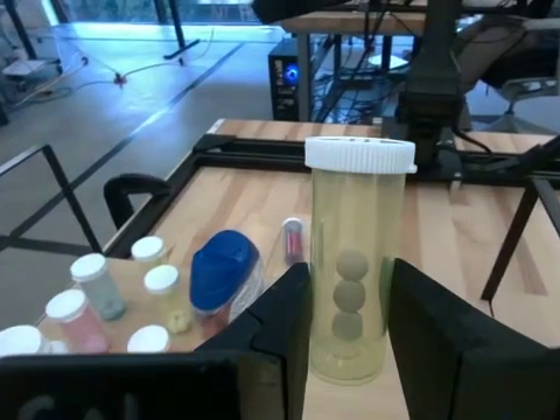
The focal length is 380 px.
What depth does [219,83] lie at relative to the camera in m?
3.51

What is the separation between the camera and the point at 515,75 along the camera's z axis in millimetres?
1882

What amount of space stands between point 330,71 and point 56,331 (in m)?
2.89

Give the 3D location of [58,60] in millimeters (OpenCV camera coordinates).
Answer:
(-2191, -1493, 3929)

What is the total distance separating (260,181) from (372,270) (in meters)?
0.52

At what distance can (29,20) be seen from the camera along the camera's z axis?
396.8 cm

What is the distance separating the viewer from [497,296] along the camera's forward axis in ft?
1.28

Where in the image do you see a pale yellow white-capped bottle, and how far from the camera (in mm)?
(355, 257), 91 mm

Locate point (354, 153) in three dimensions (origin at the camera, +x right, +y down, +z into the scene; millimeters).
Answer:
(16, -12, 81)

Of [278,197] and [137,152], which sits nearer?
[278,197]

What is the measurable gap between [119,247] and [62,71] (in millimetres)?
4168

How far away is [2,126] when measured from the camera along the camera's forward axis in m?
3.02

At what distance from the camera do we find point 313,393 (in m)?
0.28

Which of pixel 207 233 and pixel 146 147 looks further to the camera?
pixel 146 147

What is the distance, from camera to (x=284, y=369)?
2.48 inches

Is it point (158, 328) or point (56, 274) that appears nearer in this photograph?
point (158, 328)

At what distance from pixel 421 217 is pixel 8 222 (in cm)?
215.5

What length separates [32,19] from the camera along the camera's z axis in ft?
13.13
